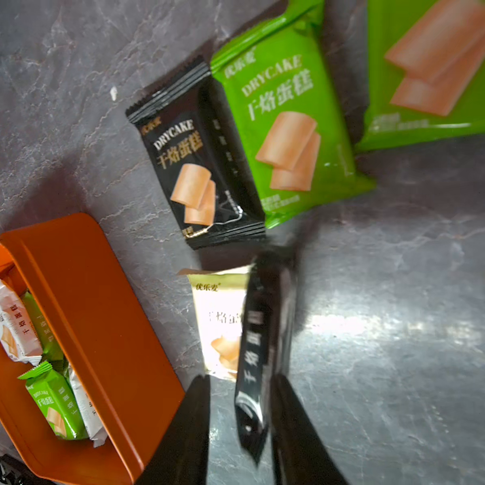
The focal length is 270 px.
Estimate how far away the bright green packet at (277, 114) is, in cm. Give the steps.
Physical size ≈ 4.3 cm
Opposite edges: (238, 128), (336, 94)
Size in the image = √((336 − 238)² + (128 − 94)²) = 104 px
Distance from the camera = focal length × physical size / size in the image = 270 × 4.3 / 104 = 11.2 cm
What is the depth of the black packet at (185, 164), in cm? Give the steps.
Physical size ≈ 4.5 cm
Opposite edges: (157, 175), (232, 147)
Size in the image = √((232 − 157)² + (175 − 147)²) = 80 px
Distance from the camera = focal length × physical size / size in the image = 270 × 4.5 / 80 = 15.2 cm
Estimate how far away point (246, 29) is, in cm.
12.8
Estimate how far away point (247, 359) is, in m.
0.121
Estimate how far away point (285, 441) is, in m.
0.070
